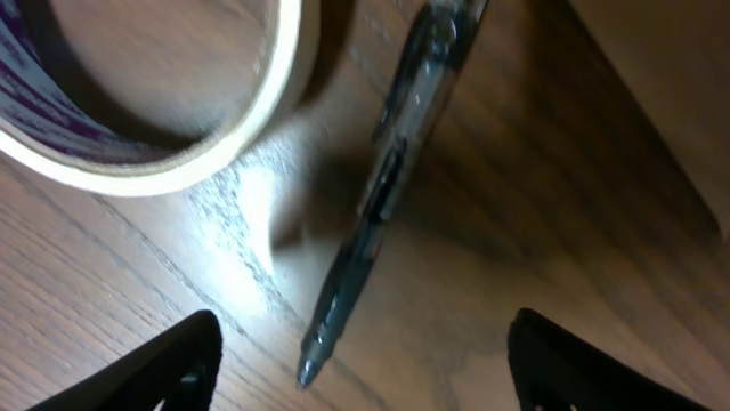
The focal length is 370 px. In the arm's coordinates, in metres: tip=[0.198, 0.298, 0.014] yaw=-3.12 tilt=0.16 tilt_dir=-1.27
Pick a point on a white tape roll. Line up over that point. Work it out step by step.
White tape roll: pixel (54, 138)
Spot straight below the gripper: (364, 296)
Offset right in the picture ≈ -0.078 m
Offset up in the picture ≈ 0.050 m
Picture right, in the arm's axes = (cos(yaw), sin(yaw)) = (cos(-3.12), sin(-3.12)) = (-1.000, -0.022)
Picture up, in the arm's axes = (-sin(yaw), cos(yaw)) = (0.022, -1.000)
Move = offset right · picture right + offset up · picture up = -0.078 · (-1.000, -0.022) + 0.050 · (0.022, -1.000) = (0.079, -0.048) m
Goal = tip + move = (0.198, 0.298) + (0.079, -0.048) = (0.277, 0.250) m
Distance to move = √(0.079² + (-0.048)²) = 0.092 m
Lined up to begin with (within 0.02 m)? 0.092 ≥ 0.02, so no
